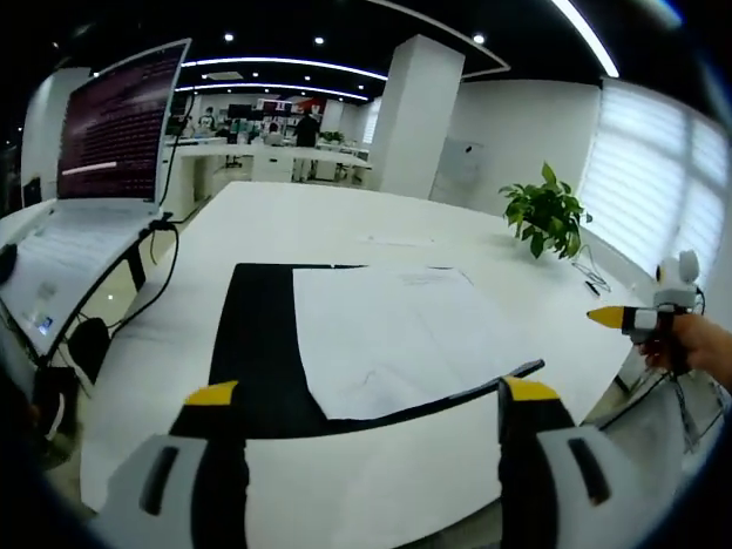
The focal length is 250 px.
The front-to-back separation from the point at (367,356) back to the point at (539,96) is 1.6 m.
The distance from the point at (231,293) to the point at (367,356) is 0.2 m.
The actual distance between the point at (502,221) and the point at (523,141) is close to 1.9 m.
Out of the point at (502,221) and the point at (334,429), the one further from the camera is the point at (502,221).
